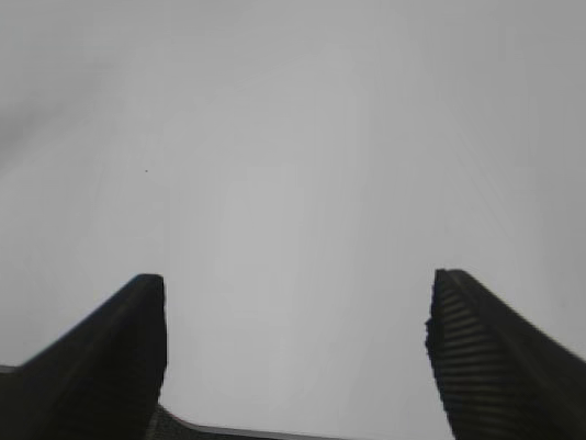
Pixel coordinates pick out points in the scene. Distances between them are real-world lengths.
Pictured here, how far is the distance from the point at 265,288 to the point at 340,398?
0.299 feet

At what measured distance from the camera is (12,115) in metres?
0.470

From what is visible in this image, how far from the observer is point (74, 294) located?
381mm

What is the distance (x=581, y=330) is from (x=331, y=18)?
374 mm

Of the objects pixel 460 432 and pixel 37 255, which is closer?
pixel 460 432

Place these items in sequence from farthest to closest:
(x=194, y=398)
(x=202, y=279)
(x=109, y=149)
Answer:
(x=109, y=149) > (x=202, y=279) > (x=194, y=398)

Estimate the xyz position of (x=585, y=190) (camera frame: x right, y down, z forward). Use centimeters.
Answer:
(23.9, -2.4, 43.7)

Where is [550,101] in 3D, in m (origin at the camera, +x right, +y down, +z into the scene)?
(0.238, -0.110, 0.491)

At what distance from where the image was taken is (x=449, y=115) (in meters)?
0.479

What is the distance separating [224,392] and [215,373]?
0.53 inches

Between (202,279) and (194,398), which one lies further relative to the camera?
(202,279)

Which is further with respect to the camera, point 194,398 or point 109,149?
point 109,149

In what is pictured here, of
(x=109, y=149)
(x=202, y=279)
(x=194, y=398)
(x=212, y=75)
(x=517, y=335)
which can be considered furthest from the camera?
(x=212, y=75)

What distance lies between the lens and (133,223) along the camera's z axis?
1.356 ft

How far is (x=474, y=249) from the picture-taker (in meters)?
0.404

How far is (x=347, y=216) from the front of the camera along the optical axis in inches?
16.50

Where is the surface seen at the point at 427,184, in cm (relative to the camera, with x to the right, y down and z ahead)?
(11.0, -2.9, 43.7)

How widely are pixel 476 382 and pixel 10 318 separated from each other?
35.5 centimetres

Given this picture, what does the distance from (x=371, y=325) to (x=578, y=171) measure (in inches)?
9.07

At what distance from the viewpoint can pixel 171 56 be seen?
20.33 inches

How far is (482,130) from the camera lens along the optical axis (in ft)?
1.545

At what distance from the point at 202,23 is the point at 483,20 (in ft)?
0.957

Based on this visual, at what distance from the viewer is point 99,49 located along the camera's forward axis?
1.700ft
